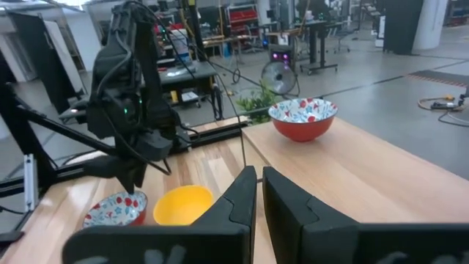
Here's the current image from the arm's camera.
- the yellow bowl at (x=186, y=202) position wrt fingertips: 4.6 inches to the left, 10.1 inches down, 12.8 inches forward.
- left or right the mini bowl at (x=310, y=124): Right.
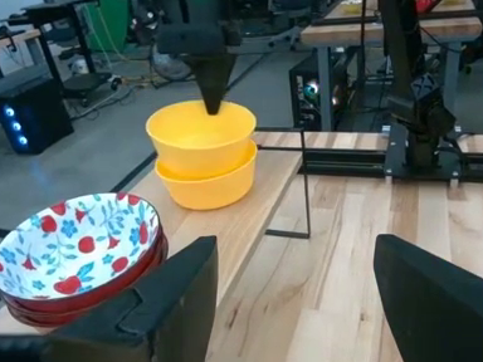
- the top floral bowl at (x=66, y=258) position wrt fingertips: 6.9 inches to the left, 4.6 inches down, 7.9 inches forward.
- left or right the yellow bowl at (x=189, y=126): Left.
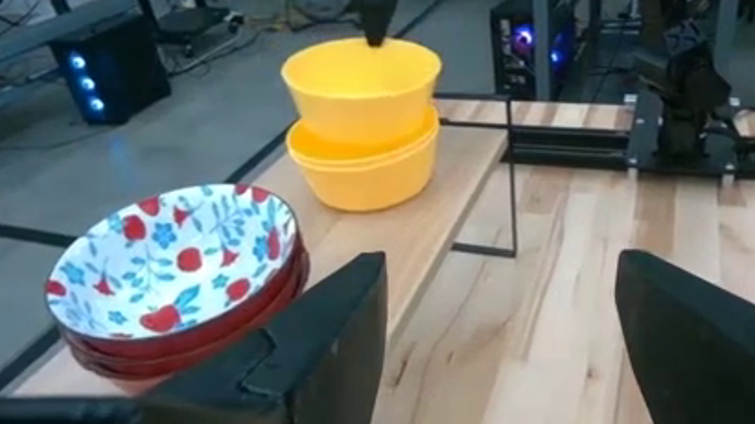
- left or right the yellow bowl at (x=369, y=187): Left.
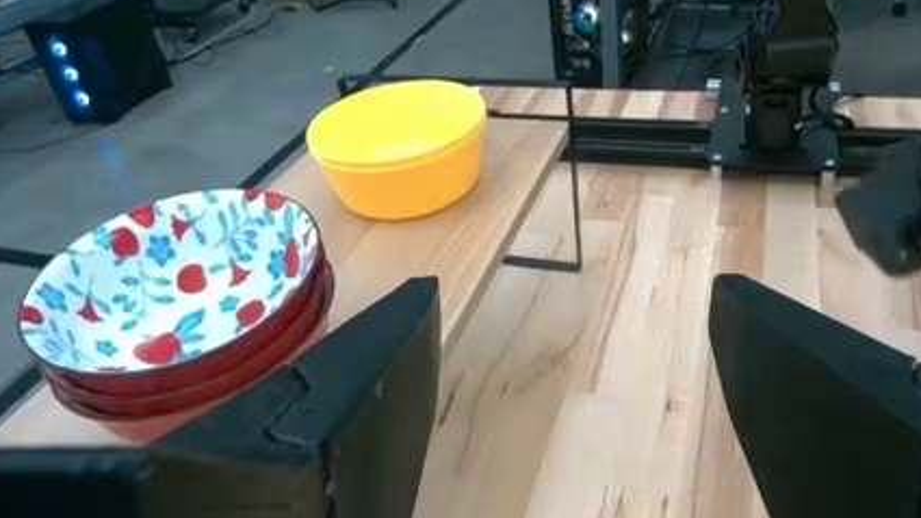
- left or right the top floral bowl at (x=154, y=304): Left.
